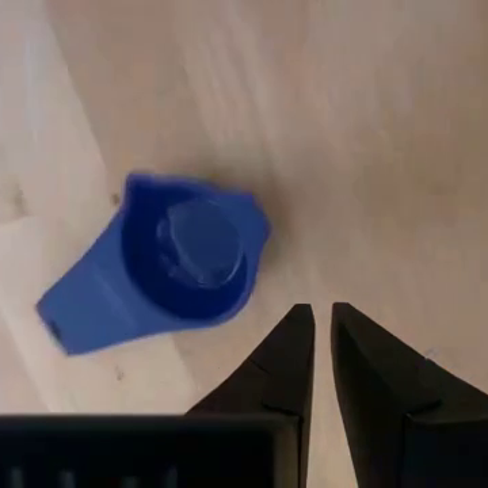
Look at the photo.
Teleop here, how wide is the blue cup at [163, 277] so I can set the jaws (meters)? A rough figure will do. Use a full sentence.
Side to side, the width of the blue cup at [163, 277] is about 0.05 meters.
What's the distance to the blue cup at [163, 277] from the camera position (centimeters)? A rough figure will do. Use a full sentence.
From where the picture was taken, the blue cup at [163, 277] is about 16 centimeters away.
